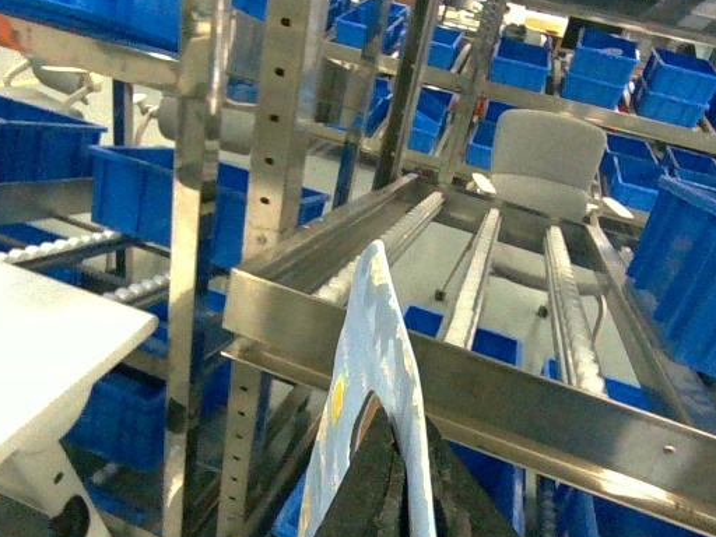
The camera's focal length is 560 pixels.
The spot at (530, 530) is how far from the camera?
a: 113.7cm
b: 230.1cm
a
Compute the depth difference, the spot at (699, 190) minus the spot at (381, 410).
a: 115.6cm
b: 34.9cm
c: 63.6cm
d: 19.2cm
c
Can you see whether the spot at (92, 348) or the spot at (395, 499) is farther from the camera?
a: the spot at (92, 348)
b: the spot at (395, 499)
a
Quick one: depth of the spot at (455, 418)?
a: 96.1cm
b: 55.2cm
b
